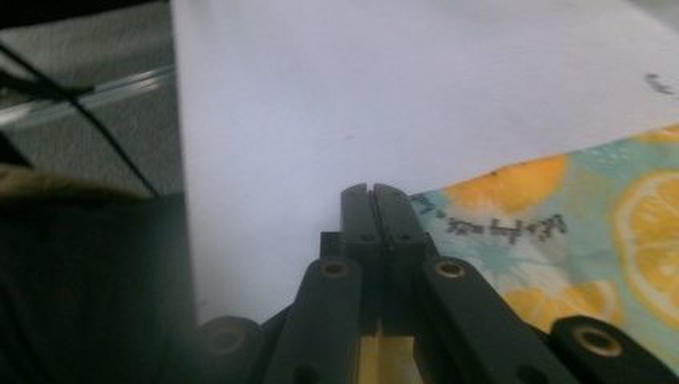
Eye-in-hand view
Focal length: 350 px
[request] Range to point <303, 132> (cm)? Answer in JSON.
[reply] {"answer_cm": 14.2}
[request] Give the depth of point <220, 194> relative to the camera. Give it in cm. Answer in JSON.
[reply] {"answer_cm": 12.9}
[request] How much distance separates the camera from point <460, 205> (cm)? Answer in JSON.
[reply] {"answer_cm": 9.9}
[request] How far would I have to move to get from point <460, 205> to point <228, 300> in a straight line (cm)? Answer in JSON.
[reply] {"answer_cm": 6.9}
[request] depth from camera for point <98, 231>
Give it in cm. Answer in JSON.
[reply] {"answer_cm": 24.3}
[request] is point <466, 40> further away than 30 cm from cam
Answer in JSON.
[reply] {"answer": false}
